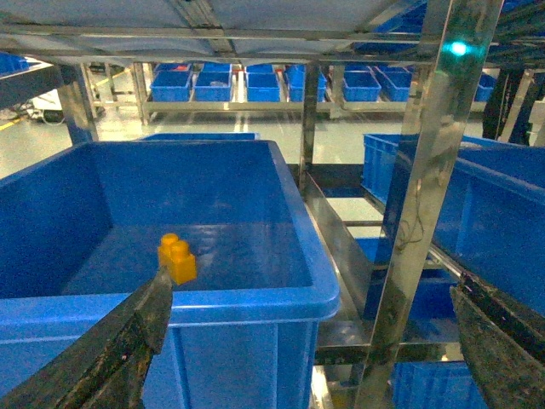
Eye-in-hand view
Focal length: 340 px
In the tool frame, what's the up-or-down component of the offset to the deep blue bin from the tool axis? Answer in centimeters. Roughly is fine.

8 cm down

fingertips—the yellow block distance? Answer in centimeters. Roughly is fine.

43 cm

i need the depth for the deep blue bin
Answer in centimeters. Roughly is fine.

21 cm

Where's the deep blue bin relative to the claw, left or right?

left

